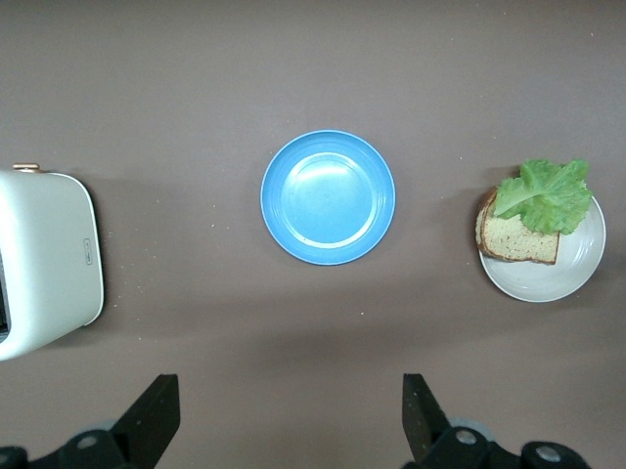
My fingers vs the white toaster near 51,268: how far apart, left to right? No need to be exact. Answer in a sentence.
Taken left-right from the claw, the white toaster near 51,268 is located 31 cm left.
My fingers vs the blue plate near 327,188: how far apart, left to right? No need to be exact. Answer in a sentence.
Taken left-right from the claw, the blue plate near 327,188 is located 3 cm right.
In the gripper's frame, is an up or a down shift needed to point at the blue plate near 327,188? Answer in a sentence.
For pointing at the blue plate near 327,188, the required vertical shift in the gripper's own frame is up.
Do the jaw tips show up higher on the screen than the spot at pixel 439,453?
Yes.
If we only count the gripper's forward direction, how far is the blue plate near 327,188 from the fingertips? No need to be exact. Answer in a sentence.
The approach depth from the fingertips to the blue plate near 327,188 is about 42 cm.
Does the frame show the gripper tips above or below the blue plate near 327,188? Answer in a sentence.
In the frame, the gripper tips are below the blue plate near 327,188.
